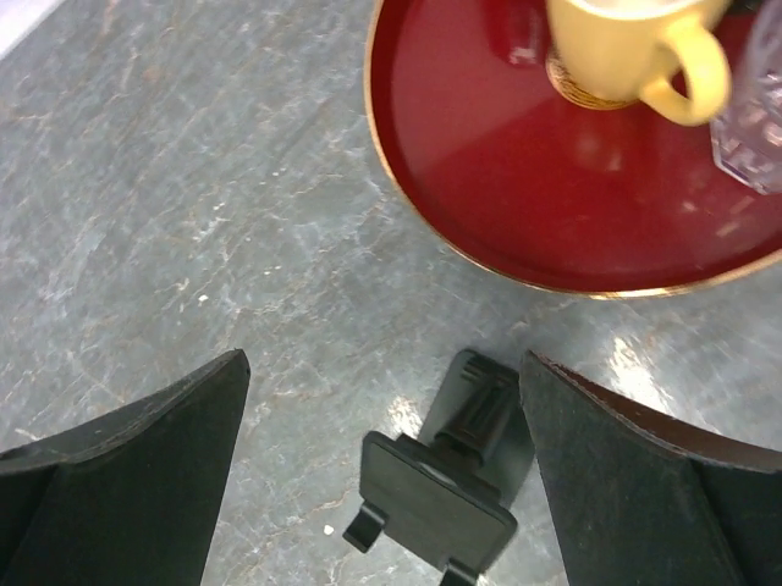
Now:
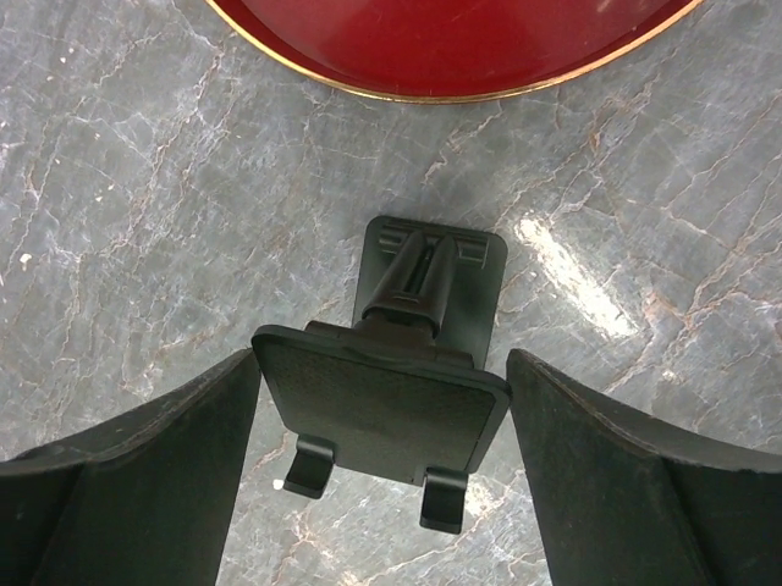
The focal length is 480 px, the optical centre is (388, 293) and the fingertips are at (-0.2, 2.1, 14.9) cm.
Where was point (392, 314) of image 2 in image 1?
[455, 442]
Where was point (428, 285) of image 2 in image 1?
[487, 426]
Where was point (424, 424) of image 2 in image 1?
[457, 529]
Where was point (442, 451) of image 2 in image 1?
[464, 550]
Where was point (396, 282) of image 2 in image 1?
[465, 415]
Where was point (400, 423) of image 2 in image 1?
[439, 519]
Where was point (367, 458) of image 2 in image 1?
[408, 535]
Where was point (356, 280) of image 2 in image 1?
[436, 391]
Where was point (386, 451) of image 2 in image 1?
[424, 535]
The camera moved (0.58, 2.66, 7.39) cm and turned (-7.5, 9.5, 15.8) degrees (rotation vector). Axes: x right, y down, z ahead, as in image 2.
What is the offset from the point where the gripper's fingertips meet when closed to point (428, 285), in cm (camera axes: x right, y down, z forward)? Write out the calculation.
Same point in image 1: (487, 426)
Lens distortion: small
With the camera's turn undone = (487, 426) rotated by (7.5, -9.5, -15.8) degrees = (428, 339)
Parallax in y = 339 − 285 = 54 px
Pixels from centre = 339 − 293 = 46 px
Depth = (focal length × move down − pixels from centre × move ahead) ÷ parallax = (480 × 2.66 − 46 × 7.39) ÷ 54 = (1276.8 − 339.94) ÷ 54 = 936.86 ÷ 54 = 17.3 cm
Right of the camera = (x − centre x) × depth ÷ focal length = (428 − 388) × 17.3 ÷ 480 = 1.4 cm
Down from the camera = (y − centre y) × depth ÷ focal length = (285 − 293) × 17.3 ÷ 480 = -0.3 cm
From the fingertips = (right, down, depth) − fingertips = (1.4, -0.3, 17.3) − (-0.2, 2.1, 14.9) = (1.6, -2.4, 2.4) cm
Between the fingers? no
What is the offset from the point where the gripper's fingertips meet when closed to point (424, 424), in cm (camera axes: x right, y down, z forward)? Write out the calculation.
Same point in image 1: (457, 529)
Lens distortion: small, but the parallax is too slight for a reliable depth
Estimated depth ≈ 13.5 cm
Right of the camera = (x − centre x) × depth ÷ focal length = (424 − 388) × 13.5 ÷ 480 = 1.0 cm
Down from the camera = (y − centre y) × depth ÷ focal length = (424 − 293) × 13.5 ÷ 480 = 3.7 cm
From the fingertips = (right, down, depth) − fingertips = (1.0, 3.7, 13.5) − (-0.2, 2.1, 14.9) = (1.2, 1.6, -1.4) cm
Between the fingers? yes
